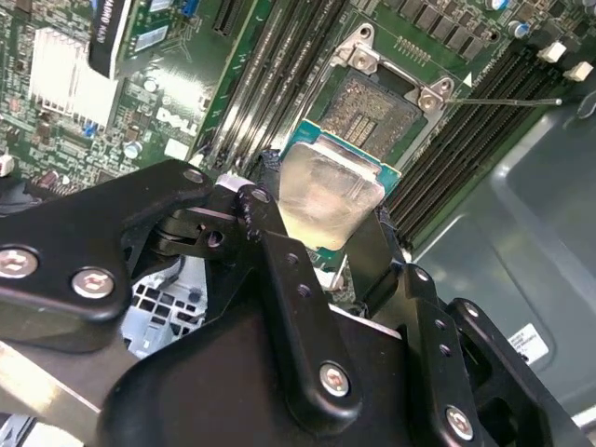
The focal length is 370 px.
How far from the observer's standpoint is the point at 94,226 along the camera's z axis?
0.071m

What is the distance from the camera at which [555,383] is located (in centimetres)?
15.4

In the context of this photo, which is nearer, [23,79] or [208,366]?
[208,366]

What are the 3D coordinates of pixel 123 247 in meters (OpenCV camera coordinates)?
(-0.036, 0.005, 0.078)

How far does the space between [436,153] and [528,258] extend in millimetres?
81

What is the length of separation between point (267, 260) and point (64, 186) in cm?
23.3

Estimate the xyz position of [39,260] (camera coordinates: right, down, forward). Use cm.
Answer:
(-4.1, 0.6, 5.9)

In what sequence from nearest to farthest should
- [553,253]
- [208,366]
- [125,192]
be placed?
1. [208,366]
2. [125,192]
3. [553,253]

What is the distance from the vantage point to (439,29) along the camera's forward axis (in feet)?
0.622

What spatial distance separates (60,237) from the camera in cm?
6.5

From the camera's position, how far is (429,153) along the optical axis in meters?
0.231

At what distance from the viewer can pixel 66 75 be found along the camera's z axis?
0.666 feet

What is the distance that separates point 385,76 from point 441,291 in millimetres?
138

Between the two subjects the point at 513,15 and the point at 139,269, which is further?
the point at 513,15

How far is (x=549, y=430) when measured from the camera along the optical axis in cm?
7.9

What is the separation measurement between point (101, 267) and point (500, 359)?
9.7 centimetres

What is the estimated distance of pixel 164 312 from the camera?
1.003 ft

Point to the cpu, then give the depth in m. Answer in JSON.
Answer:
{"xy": [331, 192], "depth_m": 0.144}
